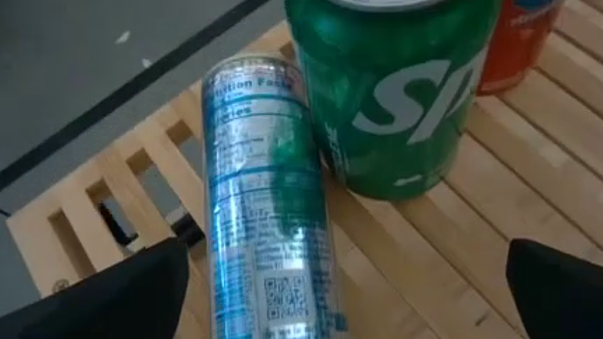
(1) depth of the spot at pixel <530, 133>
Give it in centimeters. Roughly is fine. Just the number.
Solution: 22
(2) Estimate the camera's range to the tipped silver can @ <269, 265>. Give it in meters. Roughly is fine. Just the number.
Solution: 0.17
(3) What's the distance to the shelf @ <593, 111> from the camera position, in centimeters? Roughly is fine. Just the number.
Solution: 22
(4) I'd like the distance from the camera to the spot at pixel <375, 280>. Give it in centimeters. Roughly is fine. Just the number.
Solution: 20
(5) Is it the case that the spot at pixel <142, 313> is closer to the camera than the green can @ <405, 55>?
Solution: Yes.
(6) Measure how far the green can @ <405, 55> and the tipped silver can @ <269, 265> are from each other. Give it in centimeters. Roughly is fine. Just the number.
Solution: 9
